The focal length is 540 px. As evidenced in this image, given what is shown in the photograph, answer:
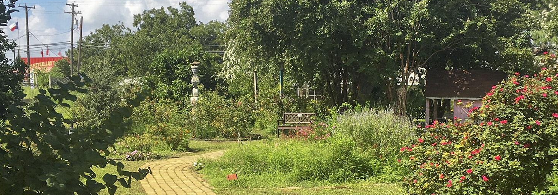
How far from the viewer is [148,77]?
26.7m

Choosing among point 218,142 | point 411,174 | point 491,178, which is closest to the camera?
point 491,178

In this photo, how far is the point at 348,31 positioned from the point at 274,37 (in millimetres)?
2425

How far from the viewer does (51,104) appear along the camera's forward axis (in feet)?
10.4

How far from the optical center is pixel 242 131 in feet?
58.4

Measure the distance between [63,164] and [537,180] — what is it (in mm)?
4080

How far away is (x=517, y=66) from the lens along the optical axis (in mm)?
17768

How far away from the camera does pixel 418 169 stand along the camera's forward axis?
5.63m

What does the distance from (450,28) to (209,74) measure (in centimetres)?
1365

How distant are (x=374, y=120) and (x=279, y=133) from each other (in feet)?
23.9

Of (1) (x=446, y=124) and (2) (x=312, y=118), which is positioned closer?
(1) (x=446, y=124)

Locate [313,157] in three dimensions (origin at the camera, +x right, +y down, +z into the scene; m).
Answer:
(0.60, 1.04, 9.39)

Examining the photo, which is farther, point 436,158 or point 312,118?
point 312,118

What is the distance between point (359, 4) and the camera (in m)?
18.4

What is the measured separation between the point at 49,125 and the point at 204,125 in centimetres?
1461

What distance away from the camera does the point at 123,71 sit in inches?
1914

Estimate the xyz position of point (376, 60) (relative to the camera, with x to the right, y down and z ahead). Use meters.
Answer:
(3.12, -1.20, 17.24)

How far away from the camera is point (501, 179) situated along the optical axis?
482 cm

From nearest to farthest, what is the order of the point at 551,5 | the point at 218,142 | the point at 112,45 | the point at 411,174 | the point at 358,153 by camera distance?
the point at 411,174 → the point at 358,153 → the point at 218,142 → the point at 551,5 → the point at 112,45

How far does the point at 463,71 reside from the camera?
18.5 m

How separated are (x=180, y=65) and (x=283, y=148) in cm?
1673

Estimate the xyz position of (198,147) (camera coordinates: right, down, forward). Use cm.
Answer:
(-221, 138, 1510)
